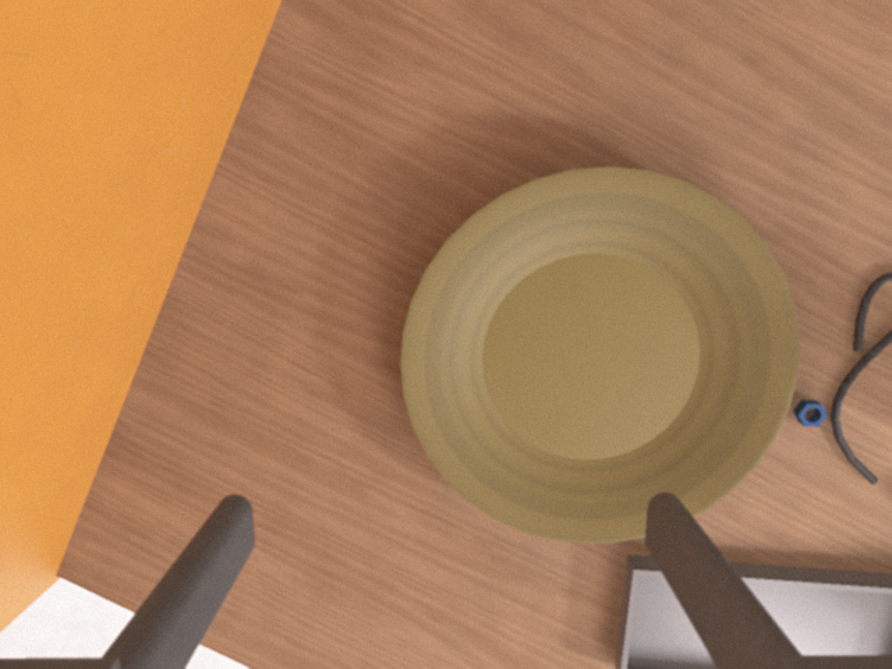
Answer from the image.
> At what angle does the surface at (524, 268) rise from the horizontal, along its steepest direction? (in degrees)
17°
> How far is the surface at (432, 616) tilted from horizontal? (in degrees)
0°
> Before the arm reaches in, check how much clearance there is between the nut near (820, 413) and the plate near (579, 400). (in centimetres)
2 centimeters
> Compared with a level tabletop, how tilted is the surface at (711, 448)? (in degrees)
25°
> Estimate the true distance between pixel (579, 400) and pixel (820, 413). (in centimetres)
16 centimeters
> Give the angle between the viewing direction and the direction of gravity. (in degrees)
14°
